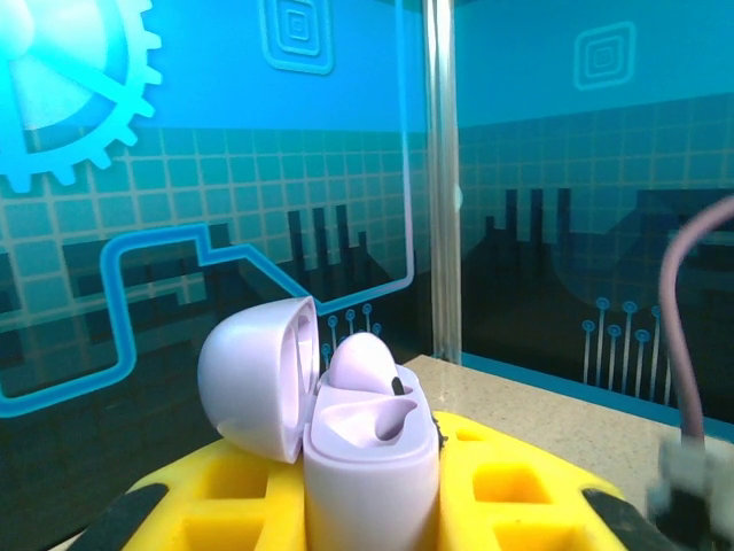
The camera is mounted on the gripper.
The estimated depth of the surface at (85, 171) from the camera is 43.1 centimetres.
The estimated distance from the surface at (615, 379) to the surface at (621, 319) is 9.5 centimetres.
Taking depth into account, the surface at (336, 302) and the surface at (343, 317) are 2.9 centimetres apart.
The segment joining the surface at (669, 405) and the surface at (682, 225) has a length of 25.4 centimetres.
From the look of it, the surface at (669, 405) is 62.3 centimetres from the camera.
Comparing the surface at (682, 225) with the surface at (615, 379), the object at greater depth is the surface at (615, 379).
